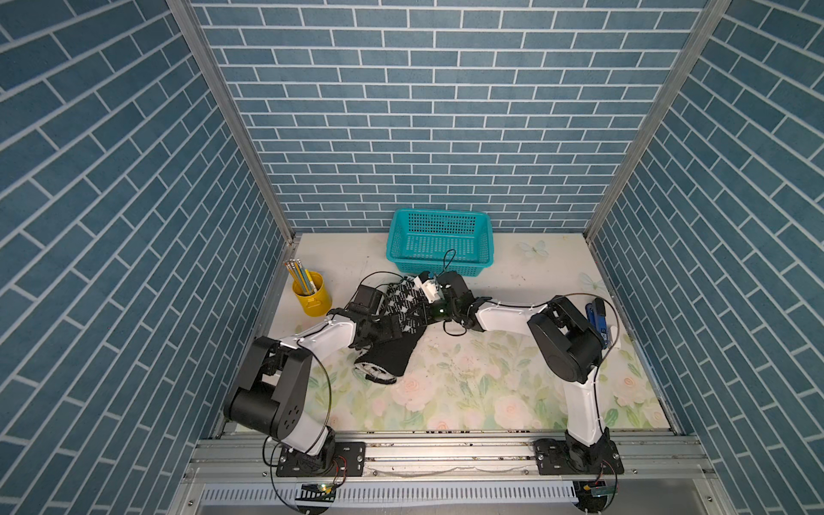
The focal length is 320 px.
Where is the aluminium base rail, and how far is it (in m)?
(393, 457), 0.766 m
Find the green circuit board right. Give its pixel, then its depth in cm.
(597, 491), 71.7 cm
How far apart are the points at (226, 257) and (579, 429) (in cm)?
97.2
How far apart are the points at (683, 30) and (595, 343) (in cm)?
79.8
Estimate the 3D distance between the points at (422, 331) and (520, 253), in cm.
50.6
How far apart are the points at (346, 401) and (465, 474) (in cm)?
34.4
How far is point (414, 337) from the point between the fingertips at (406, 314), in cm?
7.0
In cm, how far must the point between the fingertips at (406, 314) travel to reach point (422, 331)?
7.1
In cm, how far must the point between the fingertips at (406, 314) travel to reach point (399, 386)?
19.9
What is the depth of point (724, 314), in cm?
70.8
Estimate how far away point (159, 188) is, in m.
0.67
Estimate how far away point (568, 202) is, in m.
1.16
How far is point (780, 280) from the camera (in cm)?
59.5
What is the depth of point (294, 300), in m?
0.95
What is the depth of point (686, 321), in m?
0.81
